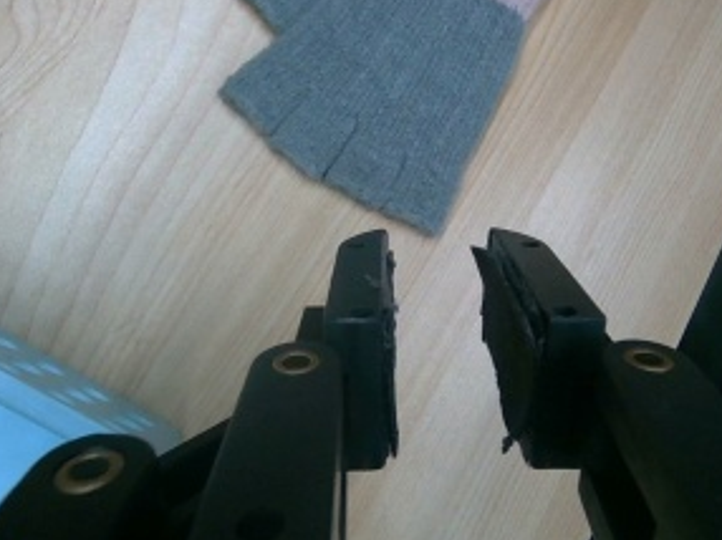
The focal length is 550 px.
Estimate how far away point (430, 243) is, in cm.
21.0
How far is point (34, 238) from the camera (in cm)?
18.2
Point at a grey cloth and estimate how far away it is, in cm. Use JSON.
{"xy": [372, 87], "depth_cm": 20.9}
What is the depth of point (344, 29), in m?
0.21
